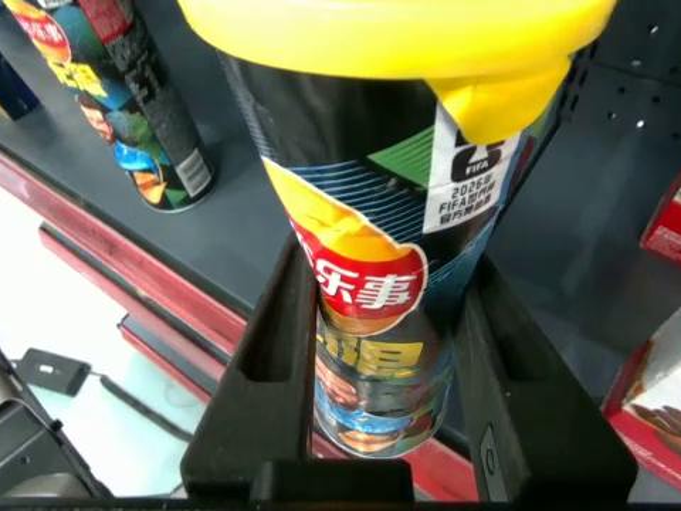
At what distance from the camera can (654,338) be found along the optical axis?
20.3 centimetres

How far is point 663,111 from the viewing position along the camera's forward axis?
1.056 ft

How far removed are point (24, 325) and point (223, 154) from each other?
51.96 inches

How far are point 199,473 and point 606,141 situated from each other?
38.0 centimetres

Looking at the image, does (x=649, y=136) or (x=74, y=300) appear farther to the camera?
(x=74, y=300)

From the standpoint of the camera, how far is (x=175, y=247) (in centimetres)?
35.9

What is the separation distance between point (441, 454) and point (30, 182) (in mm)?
412

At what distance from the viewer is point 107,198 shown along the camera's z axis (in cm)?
39.7

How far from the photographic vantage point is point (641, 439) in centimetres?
20.7

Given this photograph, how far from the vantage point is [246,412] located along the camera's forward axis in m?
0.076

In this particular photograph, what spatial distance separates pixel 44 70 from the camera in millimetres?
514

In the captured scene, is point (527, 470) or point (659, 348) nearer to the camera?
point (527, 470)

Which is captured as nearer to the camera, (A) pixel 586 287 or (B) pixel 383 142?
(B) pixel 383 142

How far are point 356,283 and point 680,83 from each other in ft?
1.098

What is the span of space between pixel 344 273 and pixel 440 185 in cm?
2.7

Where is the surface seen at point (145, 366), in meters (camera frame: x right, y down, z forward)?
(-0.525, 0.301, 1.254)

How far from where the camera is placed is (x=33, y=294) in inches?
57.06

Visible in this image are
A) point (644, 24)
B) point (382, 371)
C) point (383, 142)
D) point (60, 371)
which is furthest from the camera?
point (60, 371)

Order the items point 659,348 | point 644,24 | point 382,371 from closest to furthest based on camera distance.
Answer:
point 382,371
point 659,348
point 644,24

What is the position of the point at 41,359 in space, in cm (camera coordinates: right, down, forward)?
(-83.3, 29.2, 130.0)

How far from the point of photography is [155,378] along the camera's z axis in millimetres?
1232

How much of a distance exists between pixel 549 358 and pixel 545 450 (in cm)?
2.0

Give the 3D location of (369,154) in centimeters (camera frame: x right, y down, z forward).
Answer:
(0.4, -1.4, 6.3)
